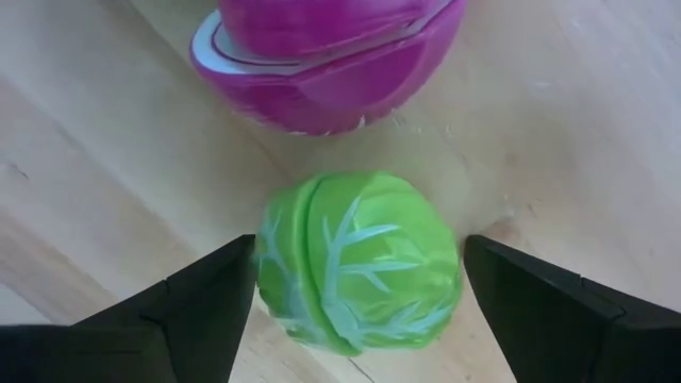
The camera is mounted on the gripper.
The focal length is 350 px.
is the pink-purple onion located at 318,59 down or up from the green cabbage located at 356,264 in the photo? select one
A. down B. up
B.
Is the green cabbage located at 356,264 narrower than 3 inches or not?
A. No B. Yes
B.
